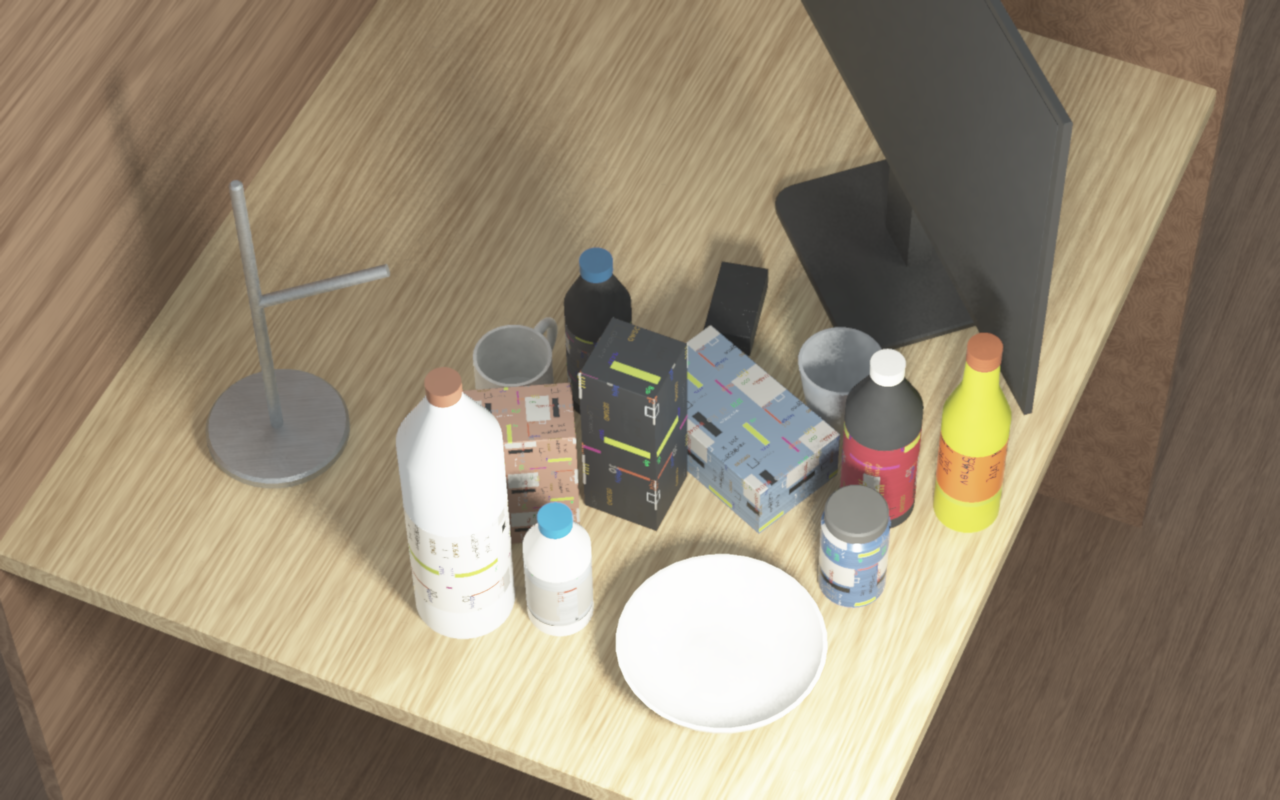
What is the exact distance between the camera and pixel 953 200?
9.069 feet

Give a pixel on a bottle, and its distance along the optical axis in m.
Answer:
(558, 572), 2.676 m

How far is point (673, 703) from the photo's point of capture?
269.8 cm

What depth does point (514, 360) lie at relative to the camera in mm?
2906

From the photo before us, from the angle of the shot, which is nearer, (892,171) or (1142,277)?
(892,171)

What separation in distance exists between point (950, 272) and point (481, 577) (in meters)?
0.516

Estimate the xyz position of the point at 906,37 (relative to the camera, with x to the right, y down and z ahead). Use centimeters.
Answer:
(23.5, -32.0, 276.5)

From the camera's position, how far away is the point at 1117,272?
2.998 m

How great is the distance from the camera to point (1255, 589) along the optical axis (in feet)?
12.080

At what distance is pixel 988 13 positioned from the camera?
8.336ft

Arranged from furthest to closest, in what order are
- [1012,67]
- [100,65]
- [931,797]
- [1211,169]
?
[931,797] → [1211,169] → [100,65] → [1012,67]

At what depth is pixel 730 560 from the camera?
2.750 meters

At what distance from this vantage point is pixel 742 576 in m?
2.755

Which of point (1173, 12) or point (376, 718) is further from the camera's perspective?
point (376, 718)

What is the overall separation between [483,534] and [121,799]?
829 millimetres

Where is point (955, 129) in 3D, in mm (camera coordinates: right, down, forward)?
(272, -233, 2704)

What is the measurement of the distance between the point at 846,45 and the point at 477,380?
1.558 feet

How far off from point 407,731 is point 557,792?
0.191 m
